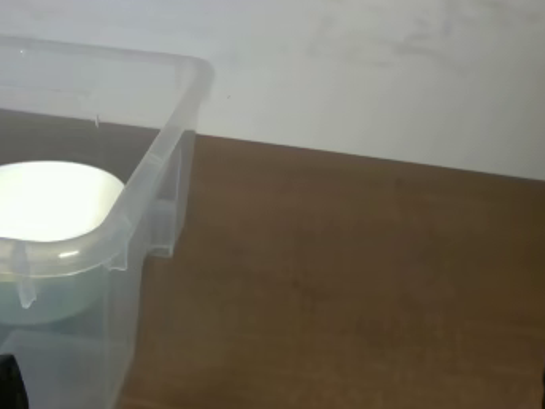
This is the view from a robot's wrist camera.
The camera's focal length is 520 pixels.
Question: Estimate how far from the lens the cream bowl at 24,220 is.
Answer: around 13.6 inches

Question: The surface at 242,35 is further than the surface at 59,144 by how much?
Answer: around 4.8 inches

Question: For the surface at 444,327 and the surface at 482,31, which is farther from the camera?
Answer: the surface at 482,31

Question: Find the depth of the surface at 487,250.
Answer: around 18.6 inches

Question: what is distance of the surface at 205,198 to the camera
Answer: around 19.5 inches

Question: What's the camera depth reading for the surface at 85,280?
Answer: around 8.3 inches

